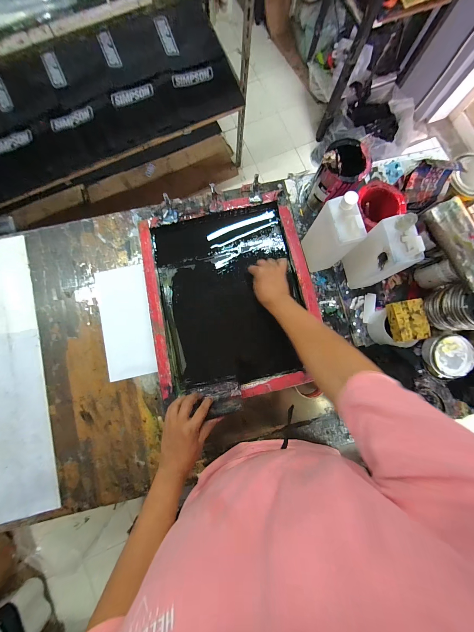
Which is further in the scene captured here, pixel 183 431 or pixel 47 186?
pixel 47 186

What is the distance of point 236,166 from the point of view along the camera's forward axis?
161.5 cm

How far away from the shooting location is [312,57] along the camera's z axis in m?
1.46

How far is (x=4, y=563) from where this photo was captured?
3.763 ft

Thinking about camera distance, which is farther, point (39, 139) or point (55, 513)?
point (39, 139)

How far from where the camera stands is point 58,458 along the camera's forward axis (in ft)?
1.94

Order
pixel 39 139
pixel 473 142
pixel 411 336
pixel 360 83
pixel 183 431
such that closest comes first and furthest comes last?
pixel 183 431 → pixel 411 336 → pixel 39 139 → pixel 360 83 → pixel 473 142

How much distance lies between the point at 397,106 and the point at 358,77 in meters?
0.31

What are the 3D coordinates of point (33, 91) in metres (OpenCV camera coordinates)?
(-0.962, -1.062, 1.101)

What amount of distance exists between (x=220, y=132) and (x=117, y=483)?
203.5 centimetres

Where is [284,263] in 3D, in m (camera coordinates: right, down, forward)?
(0.116, -0.130, 0.574)

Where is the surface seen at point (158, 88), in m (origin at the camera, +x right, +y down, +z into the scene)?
(-0.387, -1.123, 1.151)

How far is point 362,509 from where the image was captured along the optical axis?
0.20 metres

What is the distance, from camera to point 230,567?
213 millimetres

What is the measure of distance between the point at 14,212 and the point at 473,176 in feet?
7.85

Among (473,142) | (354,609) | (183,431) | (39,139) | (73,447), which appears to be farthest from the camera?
(473,142)

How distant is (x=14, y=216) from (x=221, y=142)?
153.7 centimetres

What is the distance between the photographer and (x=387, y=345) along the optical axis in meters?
0.57

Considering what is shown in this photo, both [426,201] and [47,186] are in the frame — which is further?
[47,186]

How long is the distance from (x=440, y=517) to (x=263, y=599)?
148mm

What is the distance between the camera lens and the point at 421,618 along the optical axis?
0.14 meters

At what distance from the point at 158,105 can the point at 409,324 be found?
4.874ft

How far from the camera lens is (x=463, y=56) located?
53.81 inches
